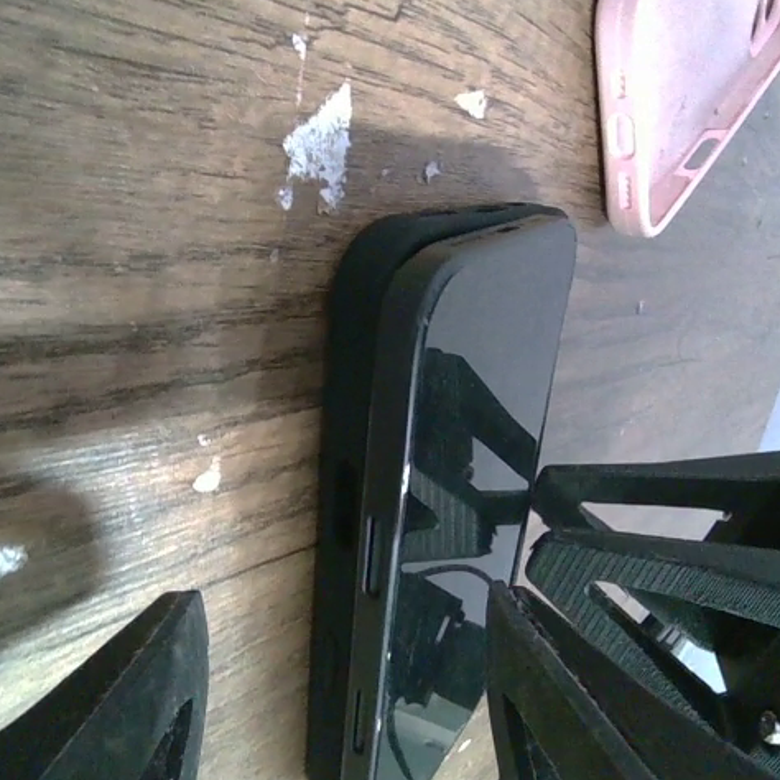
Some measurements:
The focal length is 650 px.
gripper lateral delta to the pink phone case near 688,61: Right 10.5 centimetres
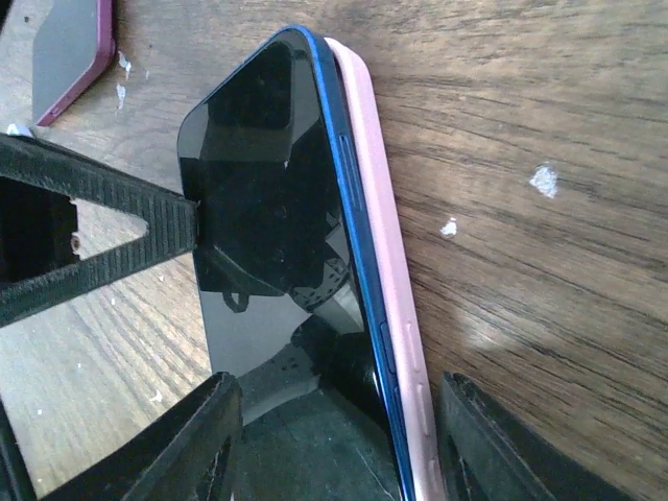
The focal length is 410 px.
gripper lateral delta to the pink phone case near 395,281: Right 1.3 centimetres
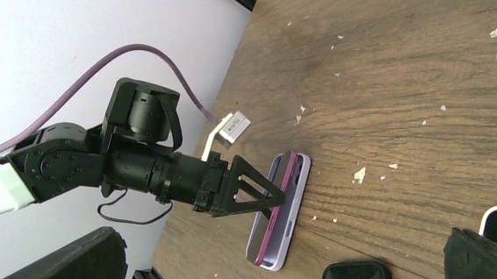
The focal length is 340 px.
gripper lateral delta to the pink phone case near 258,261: Left 3.0 centimetres
